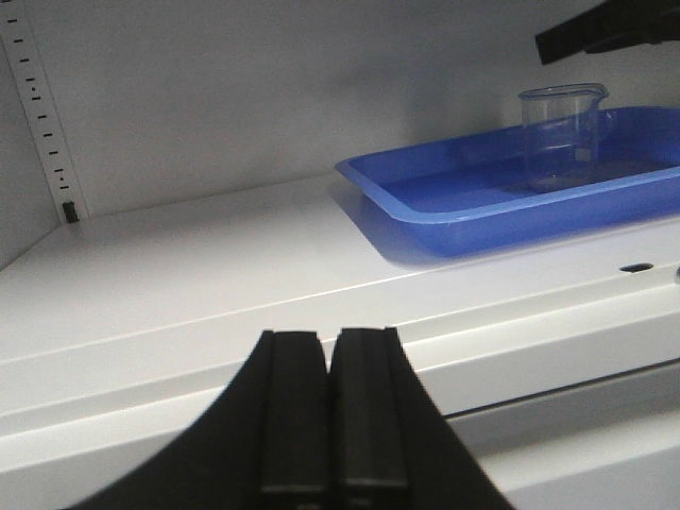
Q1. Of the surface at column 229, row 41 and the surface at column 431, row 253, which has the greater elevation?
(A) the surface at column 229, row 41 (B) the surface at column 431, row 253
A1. A

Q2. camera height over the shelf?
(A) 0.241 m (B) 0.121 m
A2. B

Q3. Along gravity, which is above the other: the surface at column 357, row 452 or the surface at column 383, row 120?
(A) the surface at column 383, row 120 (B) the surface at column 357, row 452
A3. B

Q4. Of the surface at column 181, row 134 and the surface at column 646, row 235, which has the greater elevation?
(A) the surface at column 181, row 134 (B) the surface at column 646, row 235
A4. A

